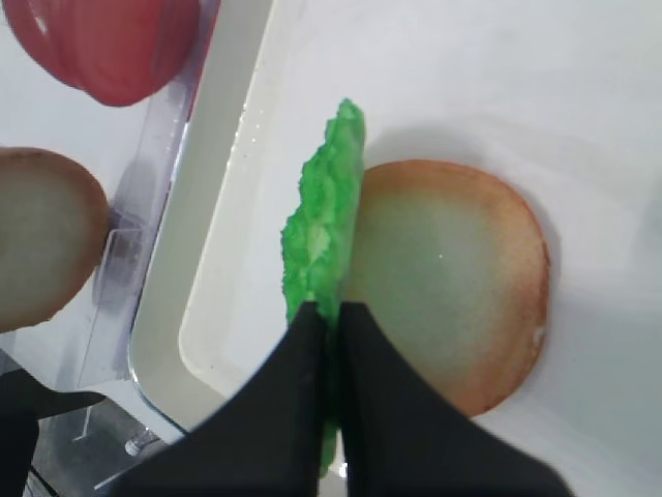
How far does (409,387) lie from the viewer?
3.18 inches

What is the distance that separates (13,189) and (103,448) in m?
1.61

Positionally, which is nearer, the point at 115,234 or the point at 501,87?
the point at 501,87

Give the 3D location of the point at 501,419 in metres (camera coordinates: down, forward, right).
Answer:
(0.071, 0.193, 0.063)

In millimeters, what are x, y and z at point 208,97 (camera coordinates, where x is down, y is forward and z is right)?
(-63, 235, -58)

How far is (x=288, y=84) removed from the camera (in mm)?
238

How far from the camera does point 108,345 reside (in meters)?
0.28

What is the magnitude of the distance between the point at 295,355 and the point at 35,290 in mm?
214

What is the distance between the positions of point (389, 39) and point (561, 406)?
0.16 meters

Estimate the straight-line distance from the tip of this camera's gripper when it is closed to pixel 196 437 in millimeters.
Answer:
60

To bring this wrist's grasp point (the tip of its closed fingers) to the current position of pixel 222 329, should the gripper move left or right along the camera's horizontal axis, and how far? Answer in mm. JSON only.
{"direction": "left", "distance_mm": 56}

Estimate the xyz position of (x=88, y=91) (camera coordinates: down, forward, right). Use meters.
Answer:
(-0.058, 0.209, -0.101)

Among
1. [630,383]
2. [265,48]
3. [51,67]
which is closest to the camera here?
[630,383]

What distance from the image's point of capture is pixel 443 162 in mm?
192

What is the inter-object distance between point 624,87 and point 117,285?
0.26m

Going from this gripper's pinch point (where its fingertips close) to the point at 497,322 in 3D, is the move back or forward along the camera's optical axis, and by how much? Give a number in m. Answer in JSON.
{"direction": "forward", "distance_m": 0.054}

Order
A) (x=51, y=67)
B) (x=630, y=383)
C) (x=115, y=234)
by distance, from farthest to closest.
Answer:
1. (x=115, y=234)
2. (x=51, y=67)
3. (x=630, y=383)

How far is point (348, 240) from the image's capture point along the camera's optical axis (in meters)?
0.13

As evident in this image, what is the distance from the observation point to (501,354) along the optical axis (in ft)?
0.58

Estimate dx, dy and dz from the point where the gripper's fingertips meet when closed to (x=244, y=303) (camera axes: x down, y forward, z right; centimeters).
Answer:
(1.0, 12.7, -4.4)

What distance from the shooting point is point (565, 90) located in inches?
7.15

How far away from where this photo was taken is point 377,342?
0.10 meters

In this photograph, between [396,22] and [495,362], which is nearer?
[495,362]

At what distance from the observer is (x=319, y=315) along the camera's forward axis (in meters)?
0.11

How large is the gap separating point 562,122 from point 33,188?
0.23 metres

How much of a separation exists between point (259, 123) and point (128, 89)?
2.32 inches

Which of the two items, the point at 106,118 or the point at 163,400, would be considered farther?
the point at 106,118
